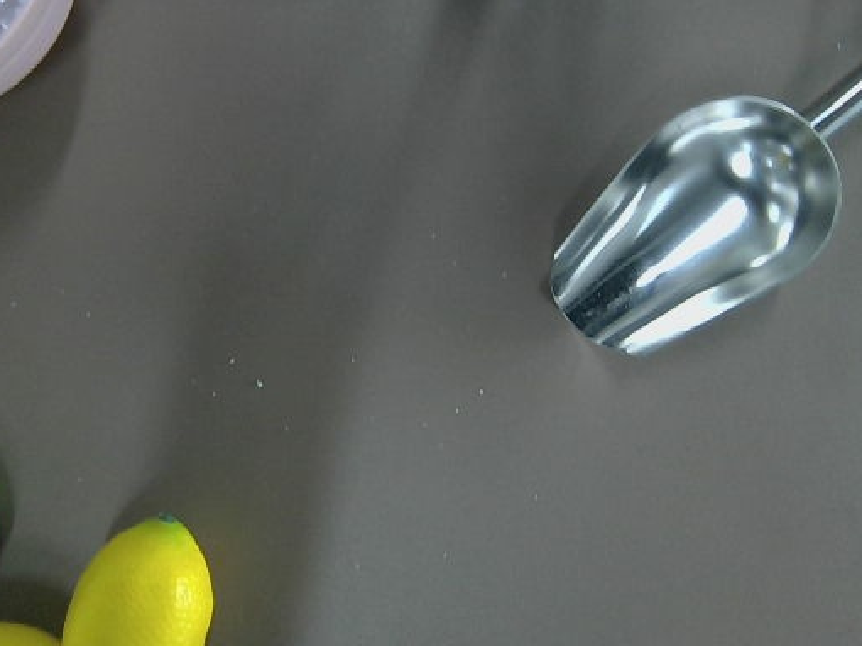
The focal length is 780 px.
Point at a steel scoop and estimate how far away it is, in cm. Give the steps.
Location: (720, 207)
Edges: (714, 102), (802, 270)
Apparent span = √((802 − 714)² + (270 − 102)²) = 190 px
Real span ≈ 9.4 cm
Distance from the camera = focal length × real span / apparent span = 780 × 9.4 / 190 = 38.6 cm
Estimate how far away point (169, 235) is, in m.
0.424
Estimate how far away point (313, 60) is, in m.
0.432
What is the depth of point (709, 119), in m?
0.392
